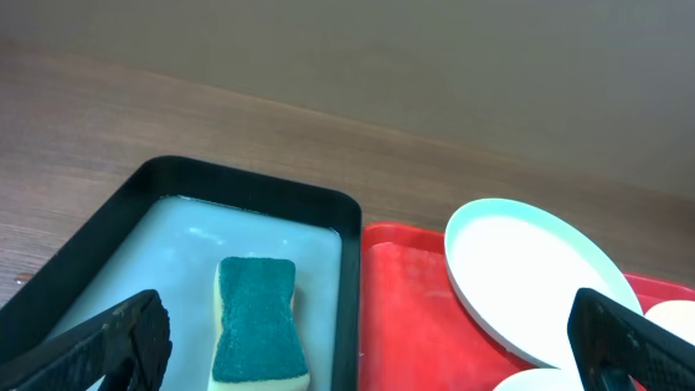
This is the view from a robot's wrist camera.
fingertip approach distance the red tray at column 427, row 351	0.136 metres.
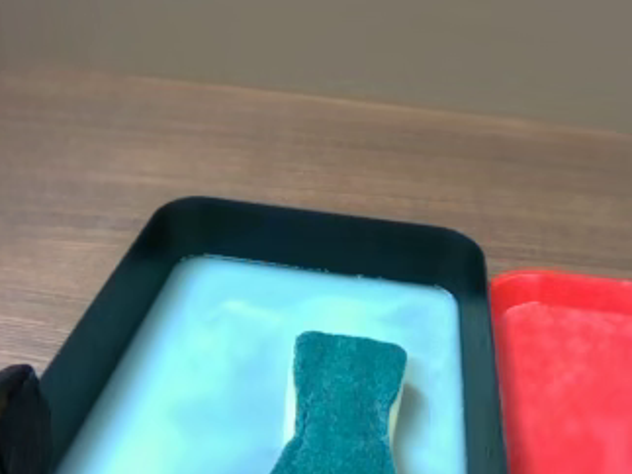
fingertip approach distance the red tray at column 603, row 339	0.206 metres.
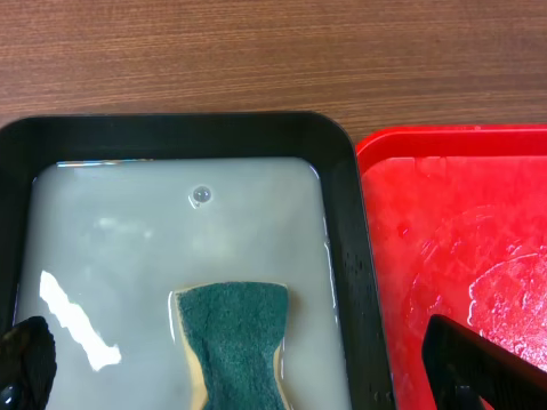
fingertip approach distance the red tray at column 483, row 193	0.138 metres.
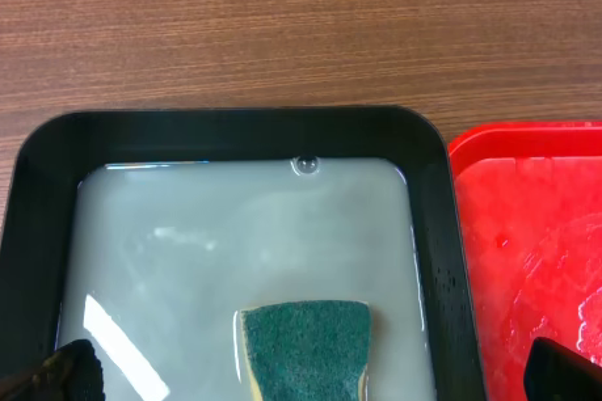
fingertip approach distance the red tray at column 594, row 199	0.138 metres.
